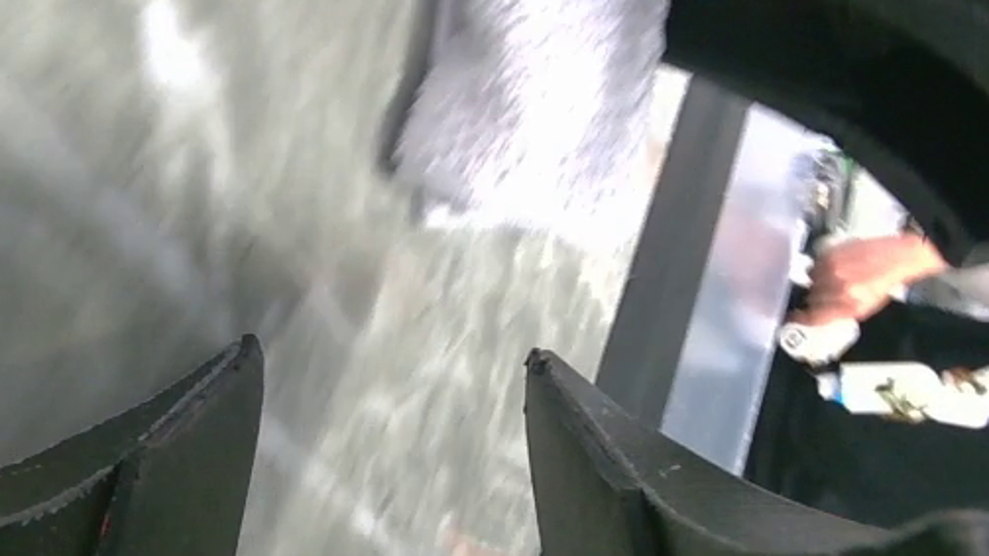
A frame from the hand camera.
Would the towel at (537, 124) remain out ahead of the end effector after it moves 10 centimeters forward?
Nope
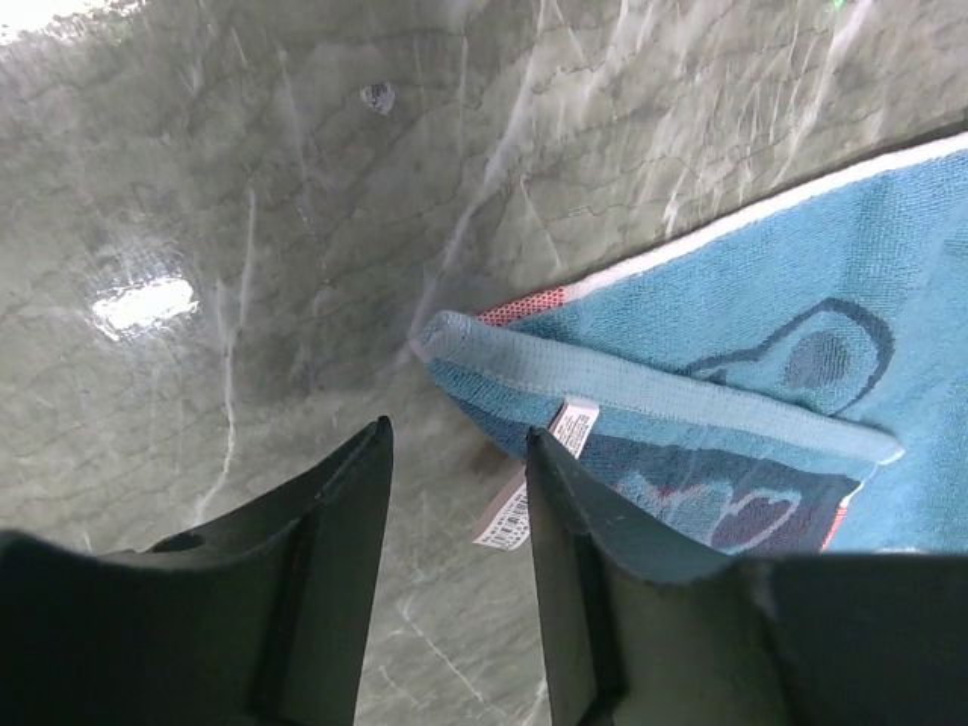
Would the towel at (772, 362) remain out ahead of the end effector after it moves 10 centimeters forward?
Nope
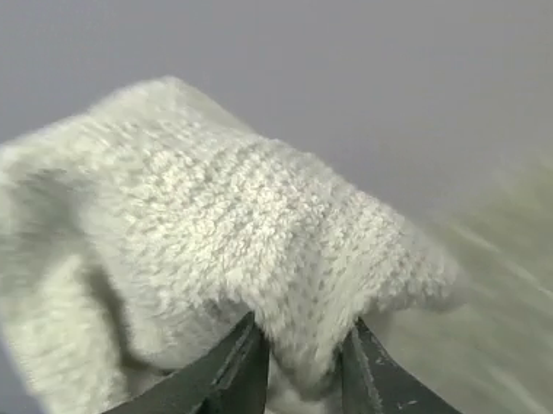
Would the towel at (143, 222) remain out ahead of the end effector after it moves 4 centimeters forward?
Nope
